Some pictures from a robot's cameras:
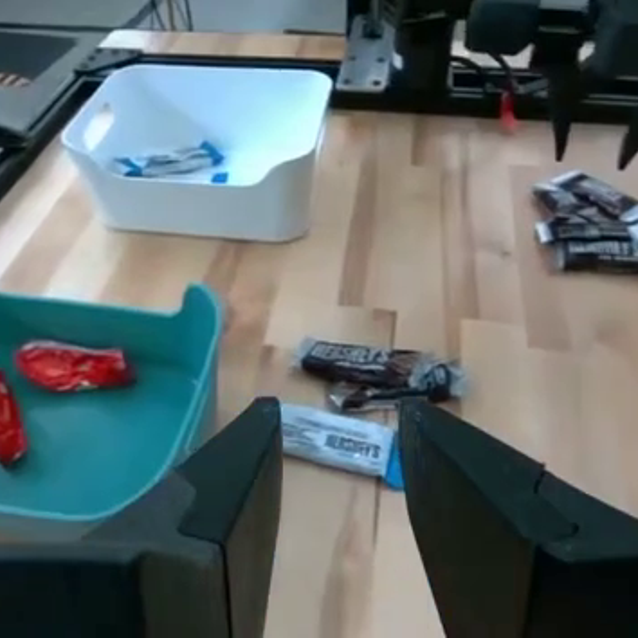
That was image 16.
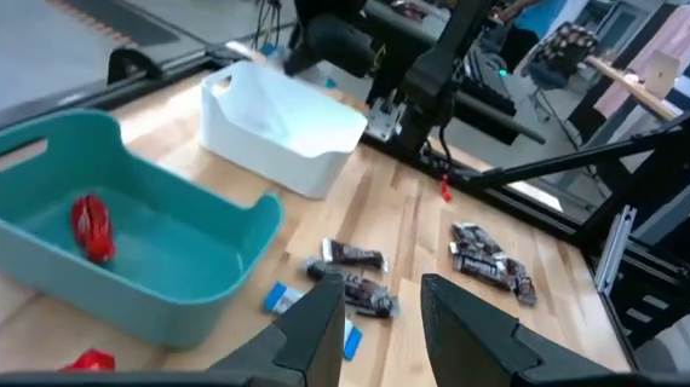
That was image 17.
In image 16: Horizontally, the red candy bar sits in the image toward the left.
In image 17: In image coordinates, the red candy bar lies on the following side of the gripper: left.
